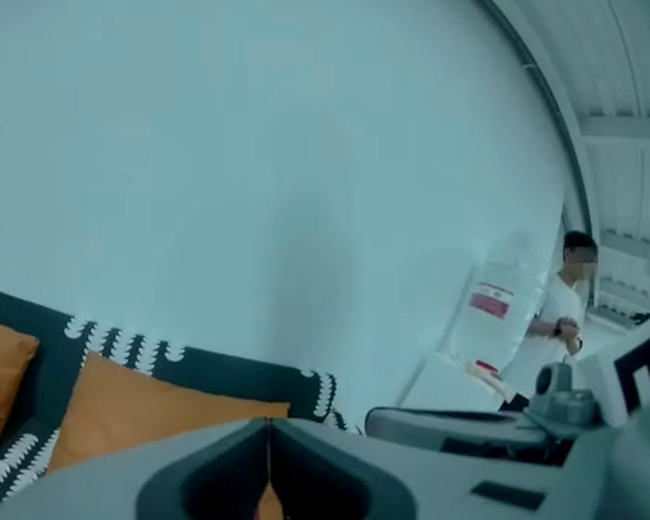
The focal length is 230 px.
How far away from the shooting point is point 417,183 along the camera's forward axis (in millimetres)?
747

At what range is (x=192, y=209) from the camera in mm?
475

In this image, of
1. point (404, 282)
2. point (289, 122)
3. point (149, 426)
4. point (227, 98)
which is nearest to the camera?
point (149, 426)

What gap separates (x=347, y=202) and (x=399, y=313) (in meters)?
0.407

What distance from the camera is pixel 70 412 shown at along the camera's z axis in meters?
0.200

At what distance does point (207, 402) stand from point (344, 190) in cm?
62.5

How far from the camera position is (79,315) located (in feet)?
1.175

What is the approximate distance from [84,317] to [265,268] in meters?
0.492

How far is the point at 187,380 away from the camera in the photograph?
428mm

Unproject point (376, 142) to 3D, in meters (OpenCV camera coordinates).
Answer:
(0.156, -0.341, 0.665)

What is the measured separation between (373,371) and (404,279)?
34.1 cm

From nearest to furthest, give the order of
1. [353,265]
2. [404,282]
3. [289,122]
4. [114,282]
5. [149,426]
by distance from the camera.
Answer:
[149,426] → [114,282] → [289,122] → [353,265] → [404,282]

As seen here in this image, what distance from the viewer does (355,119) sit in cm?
63.0

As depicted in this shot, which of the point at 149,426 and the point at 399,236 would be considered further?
the point at 399,236

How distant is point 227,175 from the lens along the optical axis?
1.650ft

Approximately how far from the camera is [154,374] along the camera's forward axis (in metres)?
0.389

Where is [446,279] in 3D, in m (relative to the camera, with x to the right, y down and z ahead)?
(0.465, 0.059, 0.864)

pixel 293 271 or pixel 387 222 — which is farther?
pixel 387 222

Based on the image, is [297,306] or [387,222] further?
[387,222]

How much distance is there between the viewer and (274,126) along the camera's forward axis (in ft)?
1.764

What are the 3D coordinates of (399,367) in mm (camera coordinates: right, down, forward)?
(299, 396, 821)

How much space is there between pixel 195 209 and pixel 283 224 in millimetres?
215

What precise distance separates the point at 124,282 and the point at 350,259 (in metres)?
0.598
